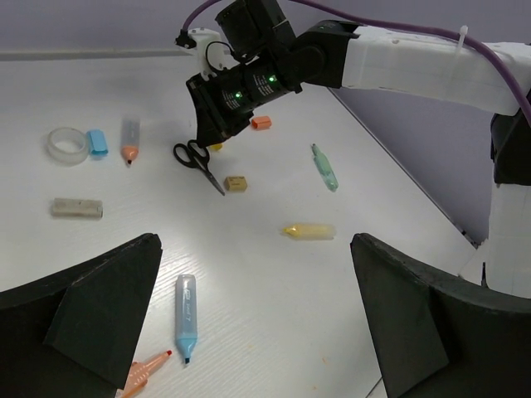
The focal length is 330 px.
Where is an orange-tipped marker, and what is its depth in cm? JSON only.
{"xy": [141, 371], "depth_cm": 33.0}
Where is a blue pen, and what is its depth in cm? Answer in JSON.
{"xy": [185, 292], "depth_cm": 39.6}
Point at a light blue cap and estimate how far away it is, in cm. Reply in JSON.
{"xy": [96, 137], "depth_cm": 46.3}
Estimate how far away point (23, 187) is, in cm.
39.4
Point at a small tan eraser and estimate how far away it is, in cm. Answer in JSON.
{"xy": [235, 184], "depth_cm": 52.5}
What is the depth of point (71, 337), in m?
0.085
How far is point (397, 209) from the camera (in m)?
0.689
